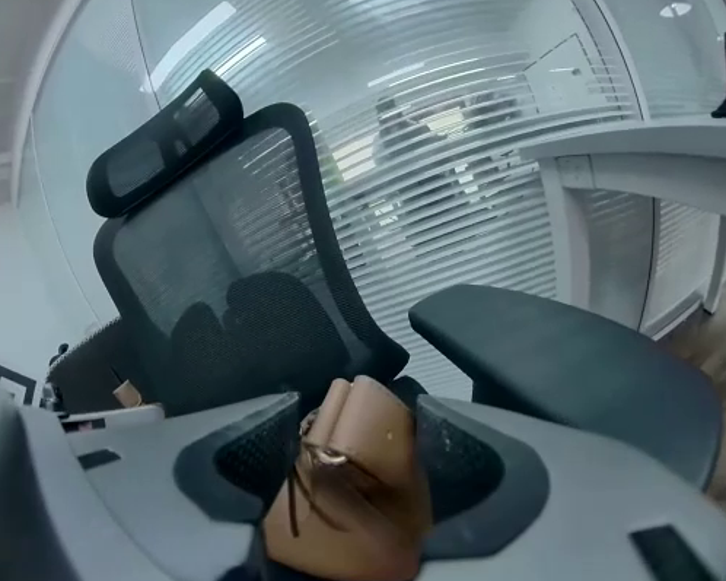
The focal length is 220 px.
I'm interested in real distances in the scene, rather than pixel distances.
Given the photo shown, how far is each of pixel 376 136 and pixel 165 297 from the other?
0.484 meters

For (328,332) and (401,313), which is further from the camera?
(401,313)

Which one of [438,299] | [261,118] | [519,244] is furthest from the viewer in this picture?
[519,244]

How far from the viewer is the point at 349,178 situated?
37.0 cm

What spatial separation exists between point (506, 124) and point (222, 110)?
493 millimetres

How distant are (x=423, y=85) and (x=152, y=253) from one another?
58.2 cm

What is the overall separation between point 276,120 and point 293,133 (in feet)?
0.147

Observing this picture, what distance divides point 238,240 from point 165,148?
25.0 centimetres

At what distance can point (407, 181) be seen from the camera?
362 mm

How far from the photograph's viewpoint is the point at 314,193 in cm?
32.6

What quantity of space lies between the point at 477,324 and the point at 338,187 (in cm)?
32.8

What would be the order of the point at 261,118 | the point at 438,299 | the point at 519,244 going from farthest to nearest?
the point at 519,244 → the point at 261,118 → the point at 438,299

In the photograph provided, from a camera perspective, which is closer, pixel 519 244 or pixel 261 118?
pixel 261 118

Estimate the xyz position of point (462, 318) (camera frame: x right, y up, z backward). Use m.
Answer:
(0.086, -0.025, -0.182)

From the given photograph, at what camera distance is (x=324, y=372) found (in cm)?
35.9

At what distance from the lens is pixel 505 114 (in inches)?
11.38

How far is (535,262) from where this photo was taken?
387mm

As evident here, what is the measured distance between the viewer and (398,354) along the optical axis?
0.393m

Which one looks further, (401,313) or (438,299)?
(401,313)

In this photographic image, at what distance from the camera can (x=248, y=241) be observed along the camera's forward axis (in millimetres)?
328

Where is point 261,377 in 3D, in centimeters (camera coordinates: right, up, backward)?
(-17.4, -15.2, -34.6)

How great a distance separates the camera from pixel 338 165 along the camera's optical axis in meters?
0.361

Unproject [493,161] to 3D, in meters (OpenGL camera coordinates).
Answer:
(0.235, 0.227, -0.327)
